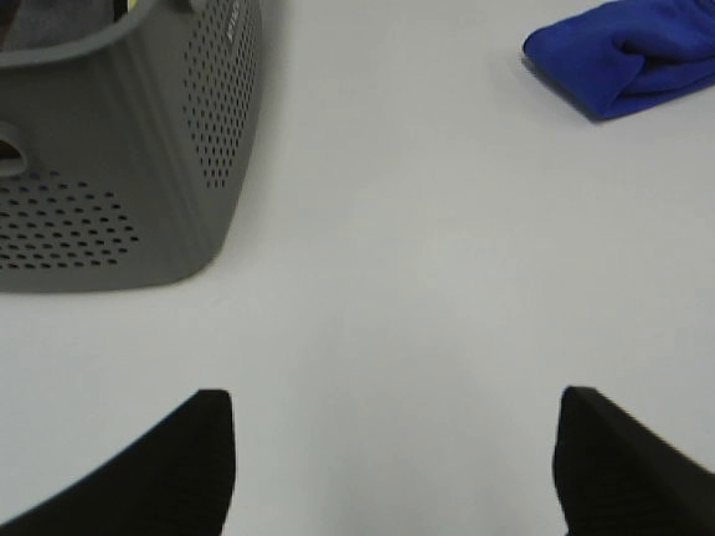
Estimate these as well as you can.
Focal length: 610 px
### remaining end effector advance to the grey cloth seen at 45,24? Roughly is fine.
14 inches

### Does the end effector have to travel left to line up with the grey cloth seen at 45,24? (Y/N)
Y

